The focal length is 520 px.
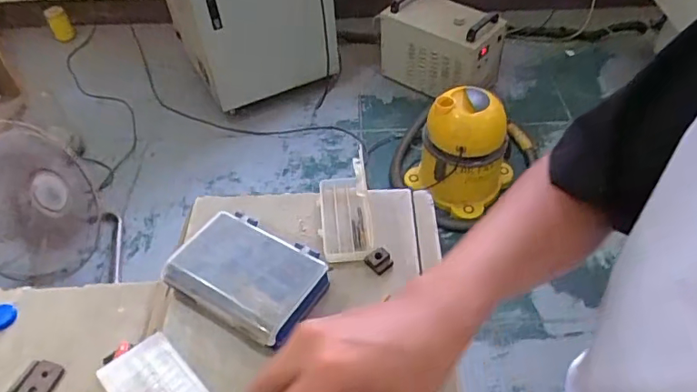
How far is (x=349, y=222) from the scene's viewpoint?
0.487 metres

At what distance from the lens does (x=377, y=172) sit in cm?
202.0

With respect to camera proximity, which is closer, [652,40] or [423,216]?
[423,216]

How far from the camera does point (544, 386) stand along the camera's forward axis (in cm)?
140.9

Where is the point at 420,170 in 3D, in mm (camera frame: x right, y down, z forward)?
(266, -94, 1922)

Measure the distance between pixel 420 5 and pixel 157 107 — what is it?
1237mm

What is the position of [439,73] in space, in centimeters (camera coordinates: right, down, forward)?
(39.1, -52.7, 222.9)

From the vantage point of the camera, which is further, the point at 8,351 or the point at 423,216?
the point at 8,351

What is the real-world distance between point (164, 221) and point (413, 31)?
1.257 metres

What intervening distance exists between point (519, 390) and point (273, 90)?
162.4 cm

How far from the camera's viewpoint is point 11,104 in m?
2.355

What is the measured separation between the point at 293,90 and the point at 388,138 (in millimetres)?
520

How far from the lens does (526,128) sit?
7.026 ft

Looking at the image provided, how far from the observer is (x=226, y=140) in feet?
7.109

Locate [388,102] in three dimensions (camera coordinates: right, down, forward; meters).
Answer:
(0.178, -0.413, 2.305)

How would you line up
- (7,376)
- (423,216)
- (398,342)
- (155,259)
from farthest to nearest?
(155,259)
(7,376)
(423,216)
(398,342)

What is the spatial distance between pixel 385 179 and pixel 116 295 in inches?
57.11

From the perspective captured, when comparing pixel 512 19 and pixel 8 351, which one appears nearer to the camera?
pixel 8 351

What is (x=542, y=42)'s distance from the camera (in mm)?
2459

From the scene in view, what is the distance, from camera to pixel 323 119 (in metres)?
2.274

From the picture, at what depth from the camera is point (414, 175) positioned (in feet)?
6.479

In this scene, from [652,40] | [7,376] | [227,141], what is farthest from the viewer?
[652,40]

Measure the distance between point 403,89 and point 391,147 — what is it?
377 millimetres
